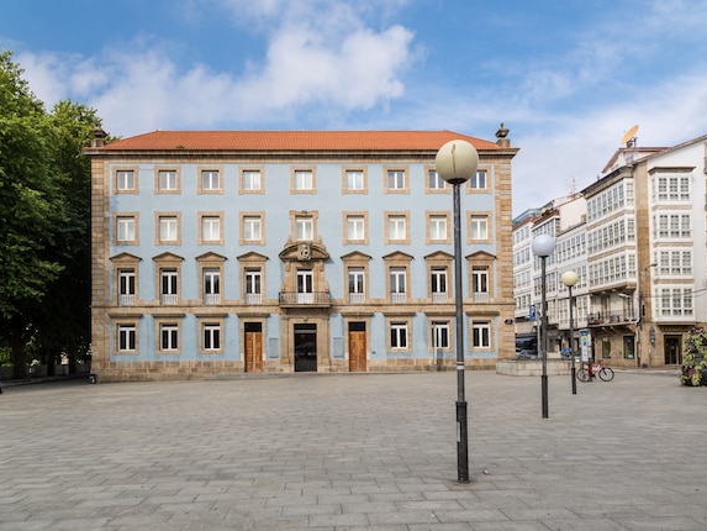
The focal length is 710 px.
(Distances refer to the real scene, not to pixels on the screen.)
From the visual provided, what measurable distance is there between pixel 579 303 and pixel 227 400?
5482cm

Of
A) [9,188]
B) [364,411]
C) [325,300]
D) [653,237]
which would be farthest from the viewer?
[653,237]

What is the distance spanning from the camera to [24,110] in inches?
1439

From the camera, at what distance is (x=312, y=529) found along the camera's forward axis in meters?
6.54

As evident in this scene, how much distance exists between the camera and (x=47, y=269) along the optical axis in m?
35.6

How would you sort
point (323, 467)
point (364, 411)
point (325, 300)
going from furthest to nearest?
1. point (325, 300)
2. point (364, 411)
3. point (323, 467)

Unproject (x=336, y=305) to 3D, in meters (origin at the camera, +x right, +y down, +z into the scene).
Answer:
(-1.10, 2.54, 44.81)

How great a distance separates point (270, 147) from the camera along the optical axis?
151 ft

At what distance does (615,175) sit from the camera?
60.0m

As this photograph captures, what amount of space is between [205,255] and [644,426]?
33.9 meters

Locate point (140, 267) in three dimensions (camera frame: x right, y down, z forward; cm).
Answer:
(-1327, 11, 4386)

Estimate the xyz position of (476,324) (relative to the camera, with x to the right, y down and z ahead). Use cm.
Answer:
(782, 371, 4483)

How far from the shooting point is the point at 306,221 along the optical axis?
45.2 meters

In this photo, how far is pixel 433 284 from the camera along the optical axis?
4541 cm

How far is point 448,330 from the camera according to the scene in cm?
4501

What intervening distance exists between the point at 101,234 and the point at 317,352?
15311mm

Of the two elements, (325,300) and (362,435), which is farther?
(325,300)

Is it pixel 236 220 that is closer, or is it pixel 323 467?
pixel 323 467

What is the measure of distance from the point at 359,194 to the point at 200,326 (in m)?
13.1

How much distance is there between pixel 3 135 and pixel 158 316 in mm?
15032

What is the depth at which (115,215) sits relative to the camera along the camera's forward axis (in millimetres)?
43972

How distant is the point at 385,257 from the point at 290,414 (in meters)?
27.8

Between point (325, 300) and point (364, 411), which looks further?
point (325, 300)
